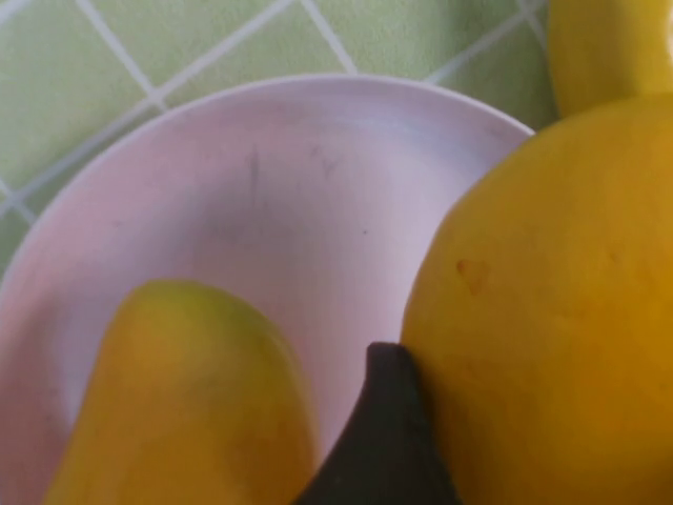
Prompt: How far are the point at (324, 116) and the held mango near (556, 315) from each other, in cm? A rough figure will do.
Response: 11 cm

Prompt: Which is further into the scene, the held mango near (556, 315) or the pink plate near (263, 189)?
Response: the pink plate

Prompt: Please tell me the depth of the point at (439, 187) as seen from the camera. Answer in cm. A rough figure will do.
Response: 18 cm

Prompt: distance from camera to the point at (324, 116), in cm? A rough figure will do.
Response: 17 cm

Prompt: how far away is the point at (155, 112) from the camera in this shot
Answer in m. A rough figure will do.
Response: 0.18 m

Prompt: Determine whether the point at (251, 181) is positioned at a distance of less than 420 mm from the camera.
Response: yes

